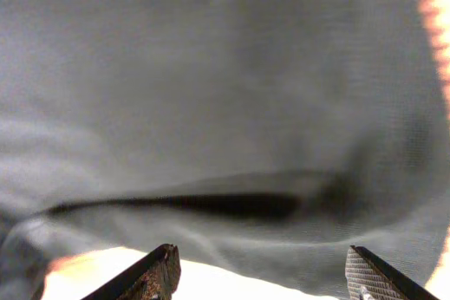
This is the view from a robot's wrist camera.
> Give a pixel on the cloth, and its distance along the optical axis in centimetres. Format: JSON
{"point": [212, 113], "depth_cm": 11.3}
